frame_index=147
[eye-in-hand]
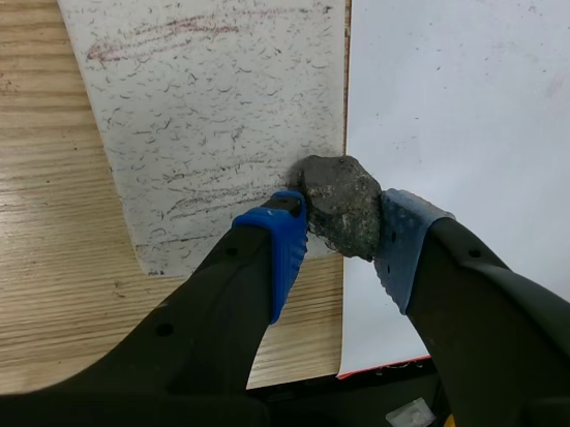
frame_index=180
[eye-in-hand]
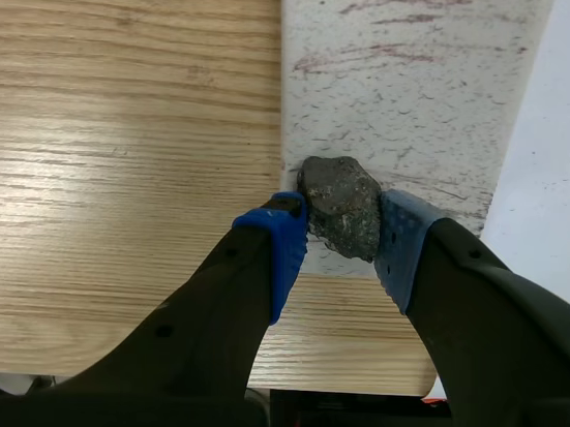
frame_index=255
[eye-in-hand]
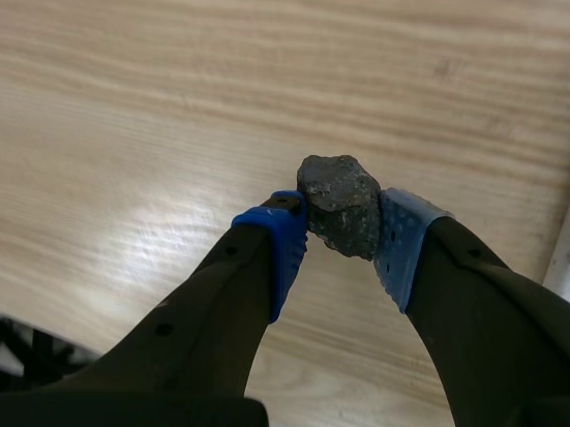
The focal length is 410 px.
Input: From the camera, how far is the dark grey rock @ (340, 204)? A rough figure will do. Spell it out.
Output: twelve centimetres
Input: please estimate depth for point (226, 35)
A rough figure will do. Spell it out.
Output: thirteen centimetres
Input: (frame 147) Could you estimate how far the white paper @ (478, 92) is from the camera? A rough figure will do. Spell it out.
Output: twelve centimetres
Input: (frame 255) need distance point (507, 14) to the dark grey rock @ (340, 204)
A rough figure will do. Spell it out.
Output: seven centimetres
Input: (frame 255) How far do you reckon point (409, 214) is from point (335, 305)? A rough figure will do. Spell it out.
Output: five centimetres
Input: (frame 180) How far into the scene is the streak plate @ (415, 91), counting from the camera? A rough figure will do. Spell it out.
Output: ten centimetres
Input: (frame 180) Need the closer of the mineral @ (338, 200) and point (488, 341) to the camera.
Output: point (488, 341)
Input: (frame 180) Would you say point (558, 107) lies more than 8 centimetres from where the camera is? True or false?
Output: true
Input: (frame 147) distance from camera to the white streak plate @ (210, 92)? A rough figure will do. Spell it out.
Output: ten centimetres
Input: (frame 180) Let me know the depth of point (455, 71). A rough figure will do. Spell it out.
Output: nine centimetres
